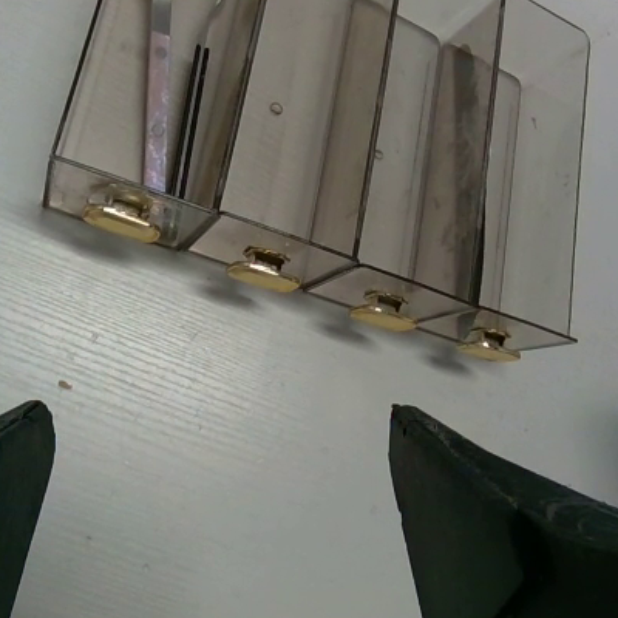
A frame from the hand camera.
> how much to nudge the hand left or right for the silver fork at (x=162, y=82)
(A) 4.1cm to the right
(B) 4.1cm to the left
B
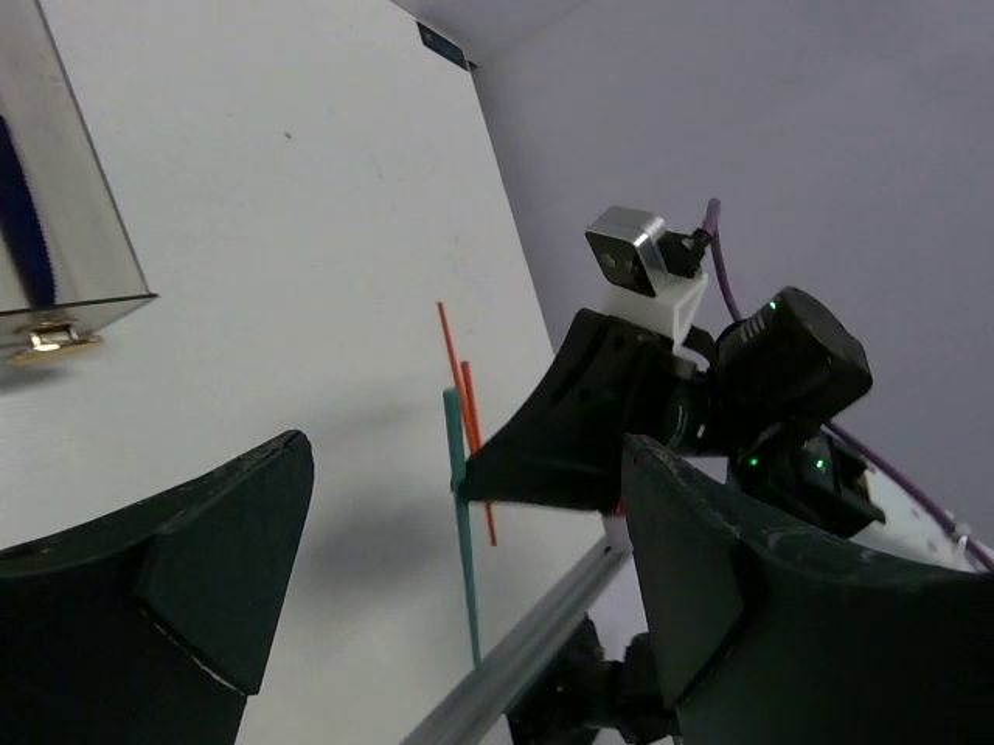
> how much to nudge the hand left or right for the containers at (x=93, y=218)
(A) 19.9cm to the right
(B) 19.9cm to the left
B
